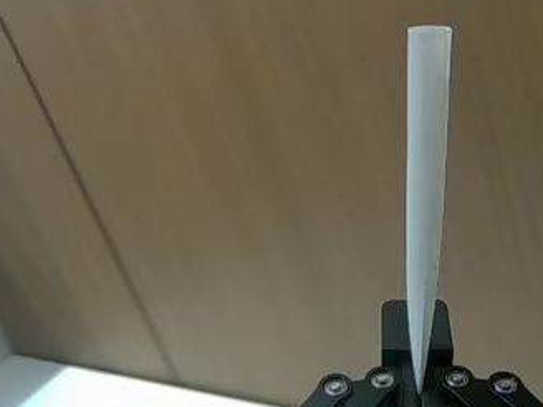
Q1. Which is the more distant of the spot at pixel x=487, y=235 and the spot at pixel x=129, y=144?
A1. spot at pixel x=129, y=144

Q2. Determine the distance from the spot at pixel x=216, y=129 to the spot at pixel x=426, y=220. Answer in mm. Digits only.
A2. 384

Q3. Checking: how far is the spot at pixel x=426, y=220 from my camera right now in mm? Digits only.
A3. 133

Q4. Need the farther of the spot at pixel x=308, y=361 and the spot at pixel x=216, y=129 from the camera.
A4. spot at pixel x=308, y=361

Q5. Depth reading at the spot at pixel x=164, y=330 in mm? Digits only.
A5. 705

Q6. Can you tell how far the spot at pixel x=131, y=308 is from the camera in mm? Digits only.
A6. 721

